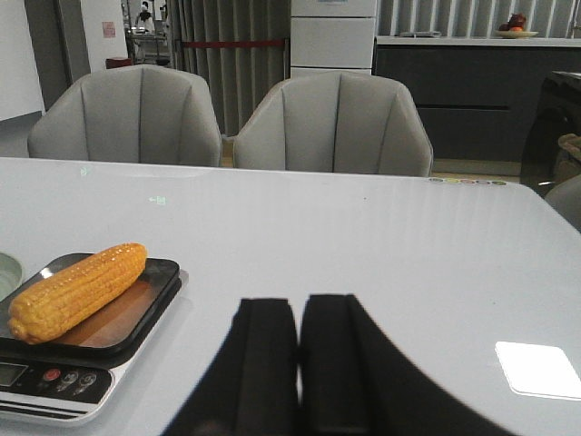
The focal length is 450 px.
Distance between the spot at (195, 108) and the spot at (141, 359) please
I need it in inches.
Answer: 33.7
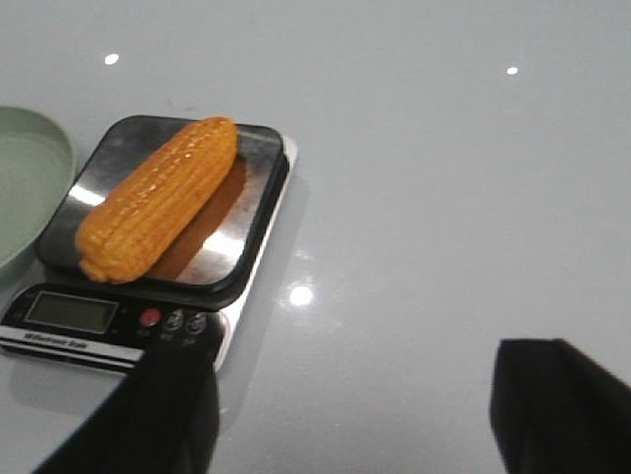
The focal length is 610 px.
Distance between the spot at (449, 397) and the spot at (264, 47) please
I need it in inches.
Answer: 14.5
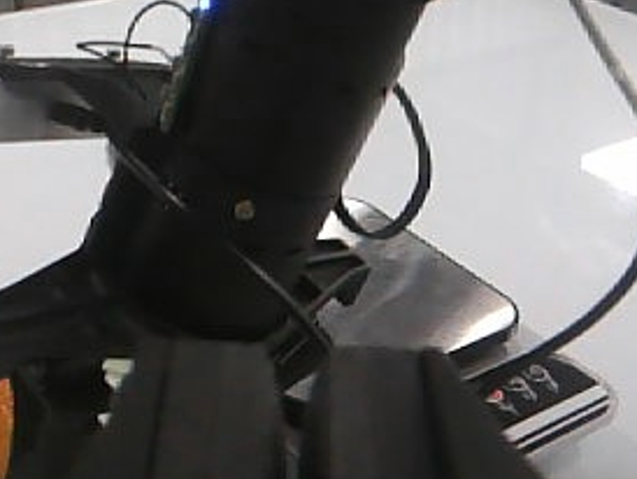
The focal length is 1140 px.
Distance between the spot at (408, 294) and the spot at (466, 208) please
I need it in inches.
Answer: 6.6
